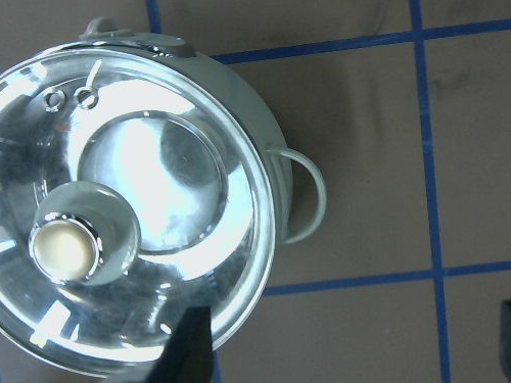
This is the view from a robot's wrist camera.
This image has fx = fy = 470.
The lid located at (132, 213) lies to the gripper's left.
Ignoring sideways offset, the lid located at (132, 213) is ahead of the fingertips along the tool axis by 0.146 m.
